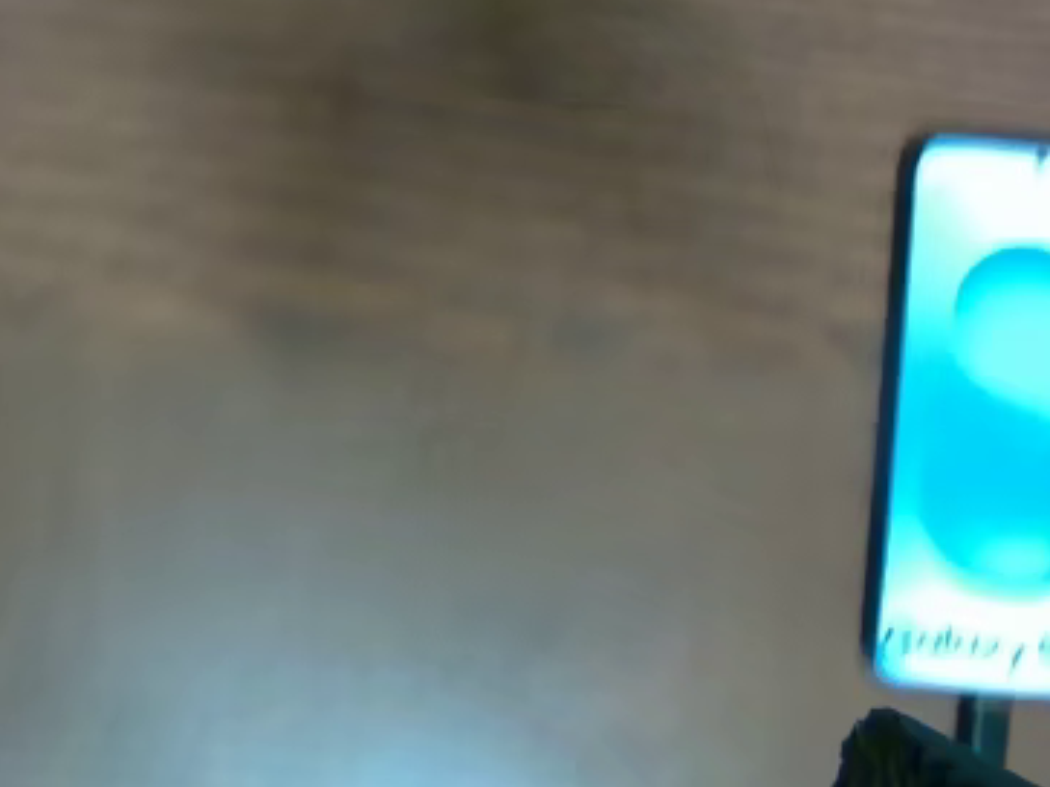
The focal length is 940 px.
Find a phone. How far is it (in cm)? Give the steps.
Location: (1005, 536)
Edge pixels: (991, 695), (1035, 142)
Size in pixels = sqrt((1035 - 991)**2 + (695 - 142)**2) = 555 px
True size ~ 16.0 cm
Depth = focal length * true size / size in pixels = 940 * 16.0 / 555 = 27.1 cm
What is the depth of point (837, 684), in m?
0.272
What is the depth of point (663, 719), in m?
0.271
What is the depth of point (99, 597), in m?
0.266
